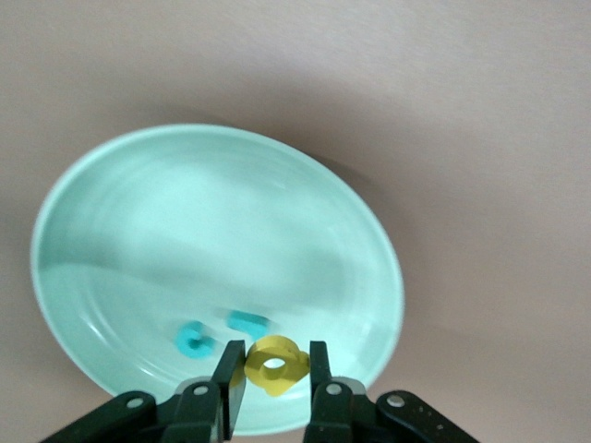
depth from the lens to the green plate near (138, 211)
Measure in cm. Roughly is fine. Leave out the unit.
19
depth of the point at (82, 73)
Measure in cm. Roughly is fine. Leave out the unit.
17
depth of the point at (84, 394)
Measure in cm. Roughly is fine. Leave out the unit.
26
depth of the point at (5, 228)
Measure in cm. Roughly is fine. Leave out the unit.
21
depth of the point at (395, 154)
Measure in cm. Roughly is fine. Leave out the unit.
18
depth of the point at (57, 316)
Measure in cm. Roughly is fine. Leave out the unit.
20
